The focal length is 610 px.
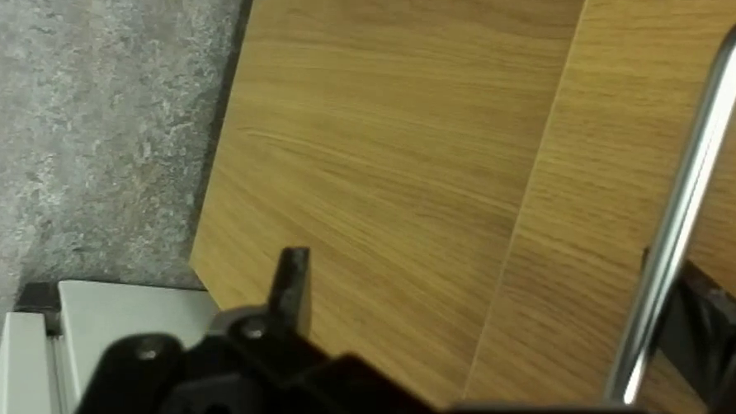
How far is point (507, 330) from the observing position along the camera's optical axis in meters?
0.300

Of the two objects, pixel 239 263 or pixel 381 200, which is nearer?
pixel 381 200

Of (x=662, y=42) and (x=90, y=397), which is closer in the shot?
(x=90, y=397)

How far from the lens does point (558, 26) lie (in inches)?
11.96

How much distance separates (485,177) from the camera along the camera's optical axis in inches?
13.12

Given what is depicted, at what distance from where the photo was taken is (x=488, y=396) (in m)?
0.306

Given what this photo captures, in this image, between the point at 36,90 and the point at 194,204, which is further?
the point at 194,204

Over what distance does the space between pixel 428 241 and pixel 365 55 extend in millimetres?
176

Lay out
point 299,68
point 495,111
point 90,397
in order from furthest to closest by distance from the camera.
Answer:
1. point 299,68
2. point 495,111
3. point 90,397

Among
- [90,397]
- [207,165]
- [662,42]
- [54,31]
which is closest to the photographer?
[90,397]

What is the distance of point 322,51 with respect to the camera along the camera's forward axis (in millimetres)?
536

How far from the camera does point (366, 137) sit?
44.8cm

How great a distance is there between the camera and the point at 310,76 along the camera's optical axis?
1.812 ft

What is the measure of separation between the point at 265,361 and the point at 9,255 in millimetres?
833

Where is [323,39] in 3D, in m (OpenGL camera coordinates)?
(-0.041, 0.152, -0.540)

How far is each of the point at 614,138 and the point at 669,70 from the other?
0.034 metres

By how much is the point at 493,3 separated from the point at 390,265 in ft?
0.568

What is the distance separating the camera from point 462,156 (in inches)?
13.85

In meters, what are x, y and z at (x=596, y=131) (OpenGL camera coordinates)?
(0.101, 0.034, -0.270)

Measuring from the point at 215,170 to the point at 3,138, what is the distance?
0.277 meters

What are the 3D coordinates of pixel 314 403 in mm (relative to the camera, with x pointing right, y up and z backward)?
(-8, -29, -90)

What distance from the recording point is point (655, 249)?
152 mm

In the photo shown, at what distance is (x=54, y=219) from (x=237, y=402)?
31.76 inches
